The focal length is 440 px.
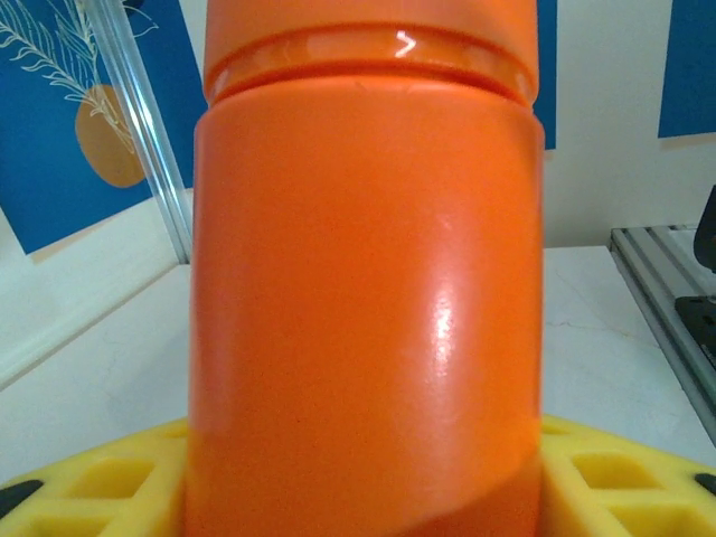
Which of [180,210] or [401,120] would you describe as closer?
[401,120]

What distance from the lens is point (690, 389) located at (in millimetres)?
343

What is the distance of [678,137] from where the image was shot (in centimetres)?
56.5

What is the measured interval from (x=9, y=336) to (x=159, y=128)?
1.327 feet

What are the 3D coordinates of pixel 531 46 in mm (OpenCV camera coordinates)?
(25, -32, 64)

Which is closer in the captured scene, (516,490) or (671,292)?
(516,490)

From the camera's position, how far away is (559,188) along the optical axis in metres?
0.632

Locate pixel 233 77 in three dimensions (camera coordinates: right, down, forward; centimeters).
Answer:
(-1.7, -2.6, 6.0)

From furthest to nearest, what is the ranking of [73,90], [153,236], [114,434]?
[153,236] > [73,90] > [114,434]

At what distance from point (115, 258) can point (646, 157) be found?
796 mm

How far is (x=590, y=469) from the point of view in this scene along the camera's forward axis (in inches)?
2.63

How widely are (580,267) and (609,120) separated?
0.676 ft

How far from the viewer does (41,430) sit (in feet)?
1.434

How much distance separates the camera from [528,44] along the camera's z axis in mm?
63

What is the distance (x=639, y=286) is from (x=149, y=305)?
2.173 feet

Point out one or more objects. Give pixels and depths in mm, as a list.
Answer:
- orange bottle (358,280): 53 mm

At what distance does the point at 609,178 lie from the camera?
0.609 metres

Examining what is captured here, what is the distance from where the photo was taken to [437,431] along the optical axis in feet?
0.178
